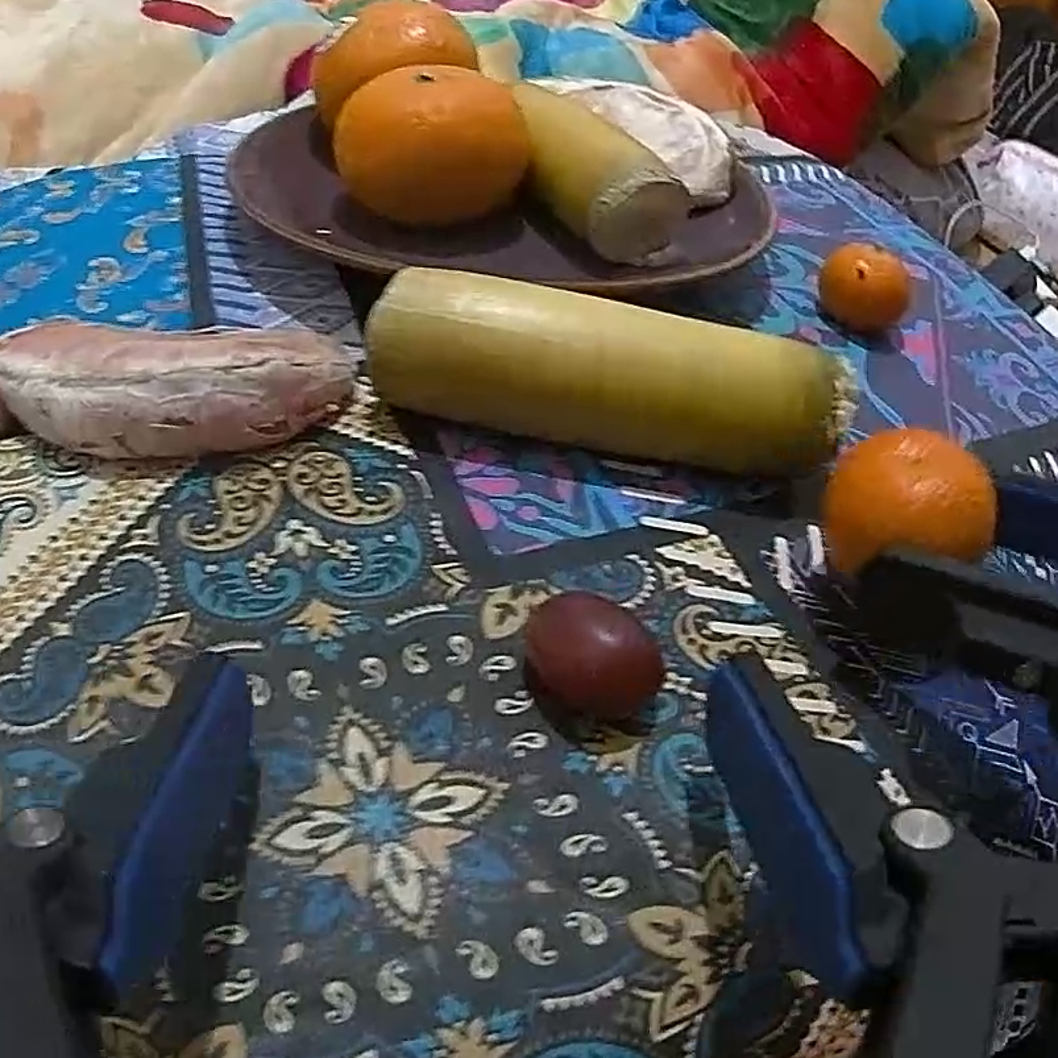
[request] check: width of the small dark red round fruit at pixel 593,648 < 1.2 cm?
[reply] No
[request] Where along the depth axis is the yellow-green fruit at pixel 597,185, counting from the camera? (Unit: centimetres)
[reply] Approximately 23.3 cm.
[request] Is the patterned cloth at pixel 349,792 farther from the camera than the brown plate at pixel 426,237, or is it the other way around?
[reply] It's the brown plate.
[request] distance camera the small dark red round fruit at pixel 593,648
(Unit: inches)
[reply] Looks like 5.2 in.
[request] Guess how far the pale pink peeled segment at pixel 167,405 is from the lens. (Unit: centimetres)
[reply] The camera is 16.8 cm from the pale pink peeled segment at pixel 167,405.
